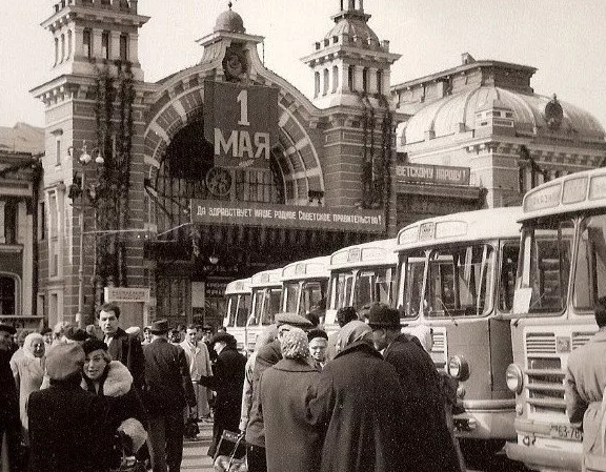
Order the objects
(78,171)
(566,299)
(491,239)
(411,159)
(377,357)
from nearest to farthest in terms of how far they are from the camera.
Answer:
(377,357) → (566,299) → (491,239) → (78,171) → (411,159)

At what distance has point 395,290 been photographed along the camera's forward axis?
593 inches

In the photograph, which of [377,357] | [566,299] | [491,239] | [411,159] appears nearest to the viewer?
[377,357]

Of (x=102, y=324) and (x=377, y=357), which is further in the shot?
(x=102, y=324)

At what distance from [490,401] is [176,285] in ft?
110

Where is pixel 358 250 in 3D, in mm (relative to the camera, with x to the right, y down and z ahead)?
(948, 252, 19653)

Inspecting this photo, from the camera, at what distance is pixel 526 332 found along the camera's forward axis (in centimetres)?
1069

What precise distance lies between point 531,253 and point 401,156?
149ft

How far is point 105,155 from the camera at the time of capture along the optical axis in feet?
138

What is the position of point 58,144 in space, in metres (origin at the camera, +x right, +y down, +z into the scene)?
(-9.29, -3.48, 43.59)

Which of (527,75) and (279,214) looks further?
(527,75)

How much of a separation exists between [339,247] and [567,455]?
36.1 metres

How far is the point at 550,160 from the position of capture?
56.3 metres

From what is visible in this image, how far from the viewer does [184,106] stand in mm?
45486

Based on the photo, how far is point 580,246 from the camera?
10.1m

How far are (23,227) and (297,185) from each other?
37.5ft

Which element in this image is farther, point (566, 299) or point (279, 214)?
point (279, 214)

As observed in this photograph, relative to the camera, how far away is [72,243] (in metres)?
42.0

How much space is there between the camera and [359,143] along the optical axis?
48735 mm

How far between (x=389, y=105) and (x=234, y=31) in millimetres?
7883

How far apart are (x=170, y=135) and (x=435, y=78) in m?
23.2

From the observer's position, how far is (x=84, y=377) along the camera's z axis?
8.04 metres

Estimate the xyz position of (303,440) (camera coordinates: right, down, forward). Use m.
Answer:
(0.00, 1.19, 6.66)
